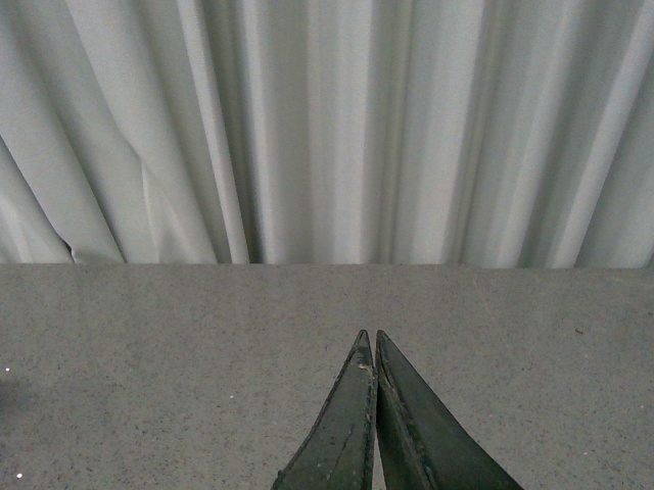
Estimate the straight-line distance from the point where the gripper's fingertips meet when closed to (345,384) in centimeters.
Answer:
2.3

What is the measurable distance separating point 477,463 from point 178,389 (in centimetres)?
44.5

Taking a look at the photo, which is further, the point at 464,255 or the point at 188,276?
the point at 464,255

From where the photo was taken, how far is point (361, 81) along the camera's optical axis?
1.724 feet

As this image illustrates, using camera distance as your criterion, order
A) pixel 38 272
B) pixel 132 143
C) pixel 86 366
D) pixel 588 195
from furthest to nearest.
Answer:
pixel 38 272 → pixel 588 195 → pixel 132 143 → pixel 86 366

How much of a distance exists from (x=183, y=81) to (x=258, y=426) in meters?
0.441

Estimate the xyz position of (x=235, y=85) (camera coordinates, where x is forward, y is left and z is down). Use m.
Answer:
(0.565, 0.128, -0.230)

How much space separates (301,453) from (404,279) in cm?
58.6

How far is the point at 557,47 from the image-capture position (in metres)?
0.498

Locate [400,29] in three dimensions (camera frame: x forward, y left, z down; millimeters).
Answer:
(533, -96, -292)

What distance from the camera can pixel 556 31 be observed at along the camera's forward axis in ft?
1.619

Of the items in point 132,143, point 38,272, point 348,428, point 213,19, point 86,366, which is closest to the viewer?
point 348,428

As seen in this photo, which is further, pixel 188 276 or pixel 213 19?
pixel 188 276

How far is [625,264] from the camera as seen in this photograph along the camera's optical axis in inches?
26.54

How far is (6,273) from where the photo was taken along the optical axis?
2.130 feet

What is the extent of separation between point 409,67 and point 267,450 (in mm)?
514

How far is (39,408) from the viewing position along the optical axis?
42.6 cm

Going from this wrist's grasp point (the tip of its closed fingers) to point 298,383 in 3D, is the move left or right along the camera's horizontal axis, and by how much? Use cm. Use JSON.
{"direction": "left", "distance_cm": 4.0}

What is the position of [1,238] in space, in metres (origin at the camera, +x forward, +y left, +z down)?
(0.665, 0.538, -0.019)

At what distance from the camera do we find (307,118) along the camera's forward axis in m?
0.606

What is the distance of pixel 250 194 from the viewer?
2.101 feet

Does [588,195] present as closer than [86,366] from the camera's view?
No

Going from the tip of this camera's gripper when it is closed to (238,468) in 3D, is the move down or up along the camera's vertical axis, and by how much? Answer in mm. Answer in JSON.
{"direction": "down", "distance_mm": 177}

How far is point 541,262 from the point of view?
70.2 centimetres

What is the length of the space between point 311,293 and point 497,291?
277 mm

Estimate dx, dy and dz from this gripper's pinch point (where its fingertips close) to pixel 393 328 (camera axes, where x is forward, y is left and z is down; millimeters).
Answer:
(432, -79, 80)
